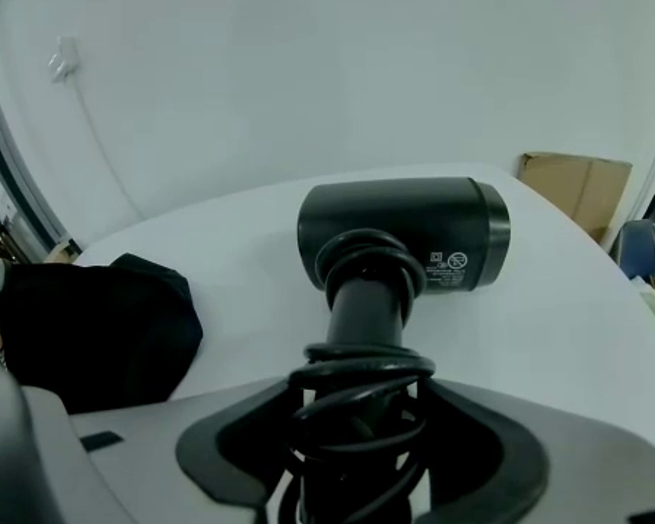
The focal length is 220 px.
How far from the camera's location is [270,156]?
1.565ft

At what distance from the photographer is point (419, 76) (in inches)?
13.82

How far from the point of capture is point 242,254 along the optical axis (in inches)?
10.00

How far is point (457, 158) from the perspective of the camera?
46.3 centimetres

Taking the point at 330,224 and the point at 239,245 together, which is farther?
the point at 239,245

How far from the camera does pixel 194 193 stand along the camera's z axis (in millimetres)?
528

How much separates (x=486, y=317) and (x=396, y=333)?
0.266 ft

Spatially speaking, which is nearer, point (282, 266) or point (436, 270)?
point (436, 270)

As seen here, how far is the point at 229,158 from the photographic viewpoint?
1.556ft

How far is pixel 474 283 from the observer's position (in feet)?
0.38

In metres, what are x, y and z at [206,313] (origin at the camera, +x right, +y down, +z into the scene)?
(-0.115, 0.047, 0.196)

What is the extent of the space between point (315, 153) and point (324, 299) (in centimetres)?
40.7

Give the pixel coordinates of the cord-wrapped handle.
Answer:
(353,388)

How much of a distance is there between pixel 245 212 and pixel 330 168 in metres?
0.25

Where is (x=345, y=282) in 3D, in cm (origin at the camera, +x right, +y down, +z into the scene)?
(0.9, 1.1, 11.7)

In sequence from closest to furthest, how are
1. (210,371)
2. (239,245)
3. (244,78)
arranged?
1. (210,371)
2. (239,245)
3. (244,78)

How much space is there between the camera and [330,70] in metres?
0.36

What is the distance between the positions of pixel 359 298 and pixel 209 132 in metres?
0.52
